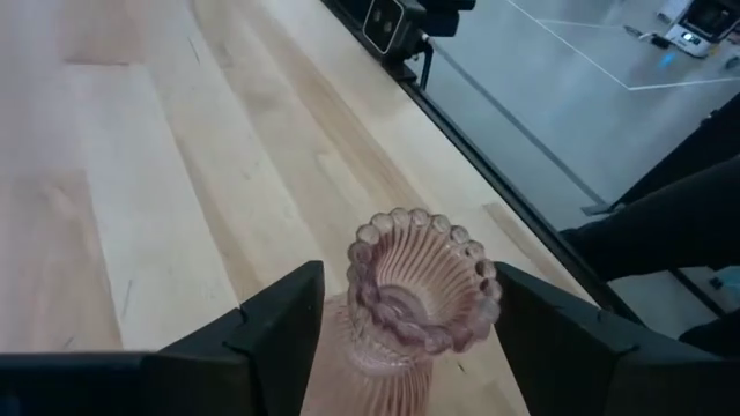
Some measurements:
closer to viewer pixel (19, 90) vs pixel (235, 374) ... pixel (235, 374)
